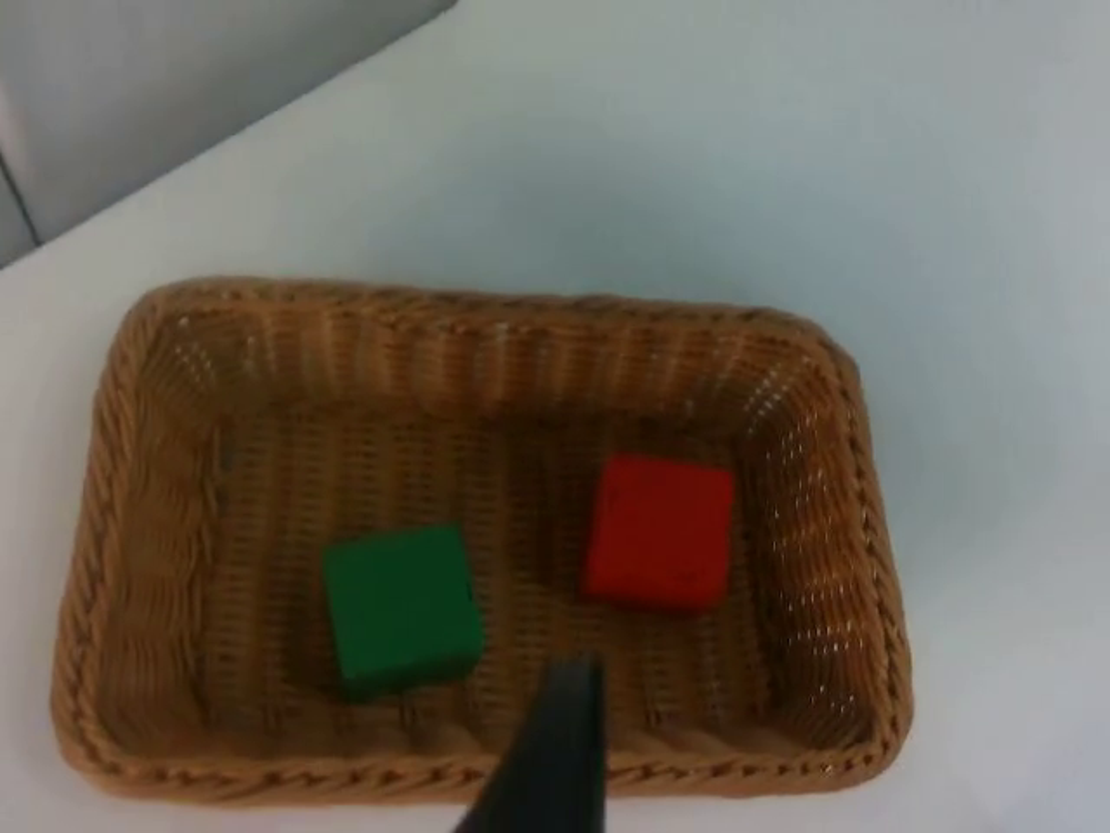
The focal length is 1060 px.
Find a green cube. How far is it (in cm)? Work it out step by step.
Position in the image: (401, 609)
Endpoints: (387, 533), (419, 684)
Apparent size = √((419 - 387)² + (684 - 533)²) = 154 px
True size ≈ 5.5 cm
Distance = focal length × true size / apparent size = 1060 × 5.5 / 154 = 37.9 cm
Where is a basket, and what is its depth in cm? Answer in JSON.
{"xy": [467, 304], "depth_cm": 42.3}
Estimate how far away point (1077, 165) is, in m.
0.609
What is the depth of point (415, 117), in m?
0.541
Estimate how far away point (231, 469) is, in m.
0.433
